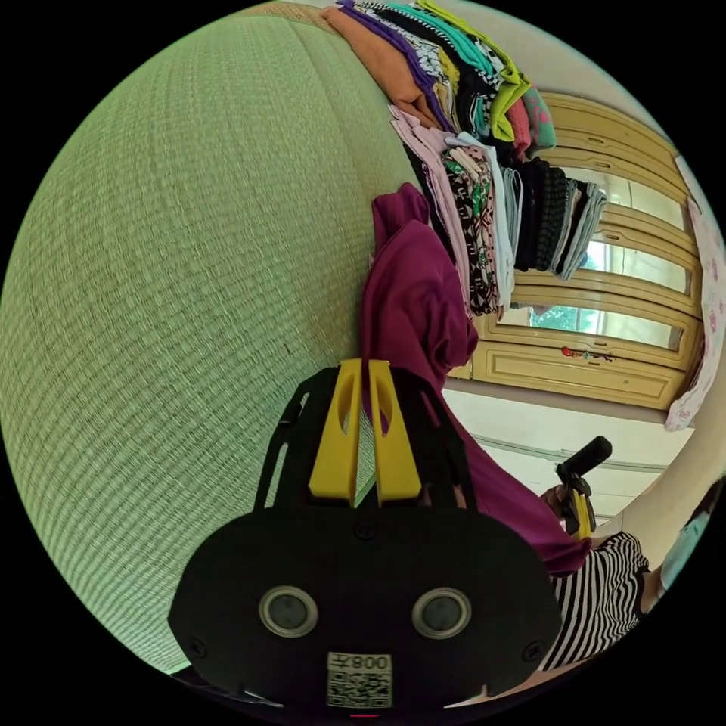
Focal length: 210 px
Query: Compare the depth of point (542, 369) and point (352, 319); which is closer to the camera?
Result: Point (352, 319)
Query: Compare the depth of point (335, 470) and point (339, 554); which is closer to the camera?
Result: Point (339, 554)
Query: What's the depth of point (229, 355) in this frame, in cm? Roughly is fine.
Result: 12 cm
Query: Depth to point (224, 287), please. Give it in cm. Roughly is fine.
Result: 11 cm
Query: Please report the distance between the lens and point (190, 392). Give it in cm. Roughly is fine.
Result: 10 cm
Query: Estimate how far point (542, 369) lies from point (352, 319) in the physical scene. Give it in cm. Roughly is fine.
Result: 168 cm
